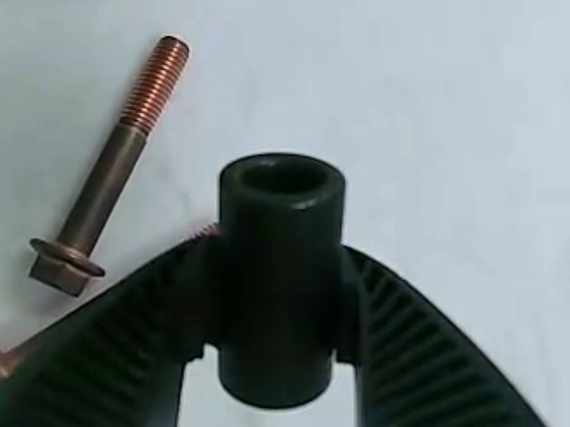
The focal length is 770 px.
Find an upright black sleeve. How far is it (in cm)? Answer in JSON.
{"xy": [282, 216], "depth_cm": 11.7}
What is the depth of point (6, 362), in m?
0.19
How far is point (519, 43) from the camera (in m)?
0.23
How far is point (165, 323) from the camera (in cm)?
11.2
